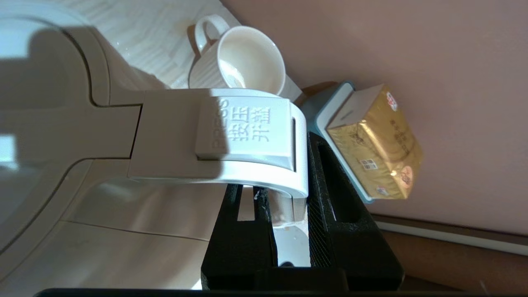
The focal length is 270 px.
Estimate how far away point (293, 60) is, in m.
0.429
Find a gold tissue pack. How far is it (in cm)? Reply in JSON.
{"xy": [375, 142], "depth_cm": 32.8}
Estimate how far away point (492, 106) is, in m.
0.329
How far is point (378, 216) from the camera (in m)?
0.793
